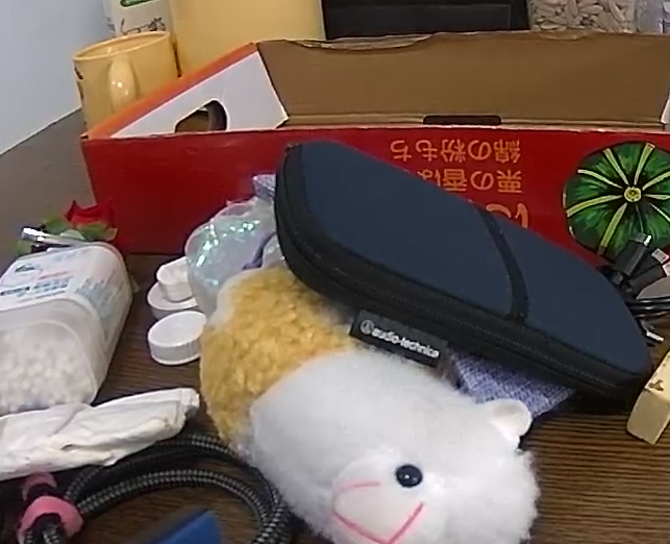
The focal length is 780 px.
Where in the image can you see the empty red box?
(413, 163)

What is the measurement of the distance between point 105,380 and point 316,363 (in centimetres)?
14.9

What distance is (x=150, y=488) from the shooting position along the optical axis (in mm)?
258

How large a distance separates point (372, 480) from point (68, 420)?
12.3 cm

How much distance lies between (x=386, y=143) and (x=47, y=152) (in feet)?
1.46

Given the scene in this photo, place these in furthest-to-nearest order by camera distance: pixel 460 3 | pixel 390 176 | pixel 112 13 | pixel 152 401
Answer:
pixel 112 13 > pixel 460 3 > pixel 152 401 > pixel 390 176

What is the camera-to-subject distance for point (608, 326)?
253 mm

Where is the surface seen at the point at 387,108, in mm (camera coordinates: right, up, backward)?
(37, 123, -578)

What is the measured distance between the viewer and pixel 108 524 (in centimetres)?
24.9

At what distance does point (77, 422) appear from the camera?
251 millimetres

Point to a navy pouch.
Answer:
(454,288)

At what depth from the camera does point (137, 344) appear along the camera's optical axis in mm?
348

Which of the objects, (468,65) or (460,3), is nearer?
(468,65)

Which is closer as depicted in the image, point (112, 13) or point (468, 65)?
point (468, 65)

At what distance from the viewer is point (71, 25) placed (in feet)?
3.32

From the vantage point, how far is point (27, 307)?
0.994ft

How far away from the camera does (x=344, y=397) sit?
20.3 cm

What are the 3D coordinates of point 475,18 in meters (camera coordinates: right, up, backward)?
(0.127, 0.243, -0.703)

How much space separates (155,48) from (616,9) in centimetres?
40.8
